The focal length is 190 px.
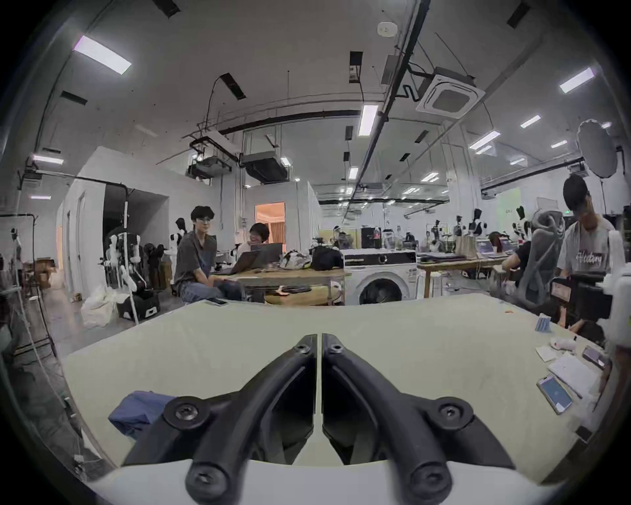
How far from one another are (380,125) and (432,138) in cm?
455.2

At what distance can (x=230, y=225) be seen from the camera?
5788 mm

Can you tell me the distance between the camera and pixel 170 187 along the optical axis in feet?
12.46

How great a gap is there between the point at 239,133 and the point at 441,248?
26.465ft

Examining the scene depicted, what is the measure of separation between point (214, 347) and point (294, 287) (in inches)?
56.09

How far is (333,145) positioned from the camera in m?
7.41

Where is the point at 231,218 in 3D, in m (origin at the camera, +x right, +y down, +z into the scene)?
(-2.816, -1.166, 5.783)

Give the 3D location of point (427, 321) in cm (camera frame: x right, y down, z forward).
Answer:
(52.1, 31.7, 73.7)

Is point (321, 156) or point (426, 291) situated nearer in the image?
point (426, 291)

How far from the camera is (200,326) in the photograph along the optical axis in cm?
74.2

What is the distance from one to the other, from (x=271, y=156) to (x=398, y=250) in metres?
4.65

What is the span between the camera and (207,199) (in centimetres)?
530.7

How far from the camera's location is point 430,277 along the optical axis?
1371mm

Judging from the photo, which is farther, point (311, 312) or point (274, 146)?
point (274, 146)

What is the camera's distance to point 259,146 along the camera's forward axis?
253.08 inches

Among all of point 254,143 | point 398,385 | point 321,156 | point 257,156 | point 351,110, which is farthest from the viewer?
point 321,156

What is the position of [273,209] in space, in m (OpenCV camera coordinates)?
(-1.490, -1.555, 6.423)

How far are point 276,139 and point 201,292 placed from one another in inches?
277.89

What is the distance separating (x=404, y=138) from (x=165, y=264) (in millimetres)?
9459

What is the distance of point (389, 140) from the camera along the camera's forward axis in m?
6.74

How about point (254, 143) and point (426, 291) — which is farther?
point (254, 143)

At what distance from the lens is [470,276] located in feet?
10.32

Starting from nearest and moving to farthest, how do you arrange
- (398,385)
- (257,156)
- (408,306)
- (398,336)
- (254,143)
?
(398,385) → (398,336) → (408,306) → (257,156) → (254,143)
